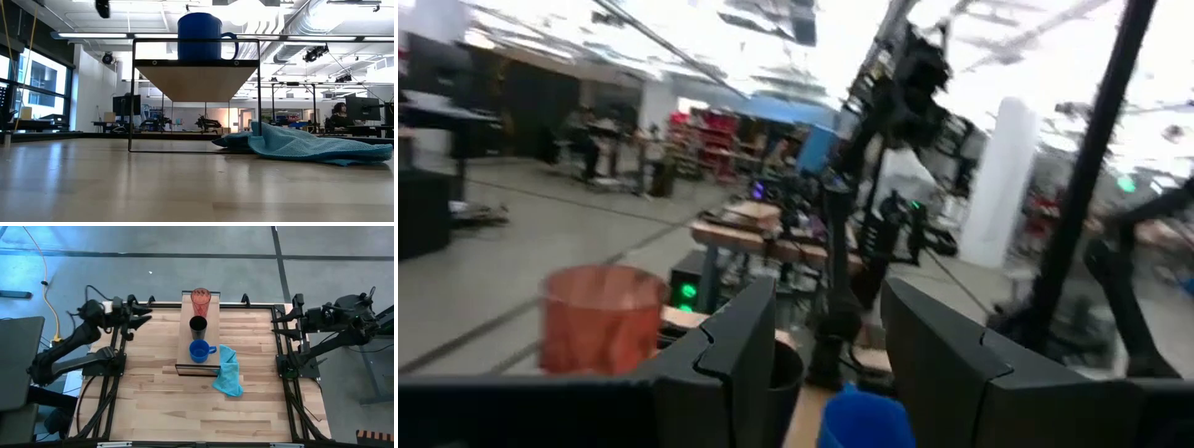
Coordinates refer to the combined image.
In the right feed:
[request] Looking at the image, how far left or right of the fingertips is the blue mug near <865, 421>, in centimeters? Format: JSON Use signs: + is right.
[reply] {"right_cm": 4}
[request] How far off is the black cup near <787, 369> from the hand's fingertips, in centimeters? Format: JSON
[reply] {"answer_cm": 22}
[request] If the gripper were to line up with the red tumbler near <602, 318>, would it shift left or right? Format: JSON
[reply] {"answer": "left"}
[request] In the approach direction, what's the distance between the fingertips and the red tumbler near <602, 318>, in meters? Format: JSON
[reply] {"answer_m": 0.14}
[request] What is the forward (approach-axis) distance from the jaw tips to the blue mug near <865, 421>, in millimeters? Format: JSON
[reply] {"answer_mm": 165}
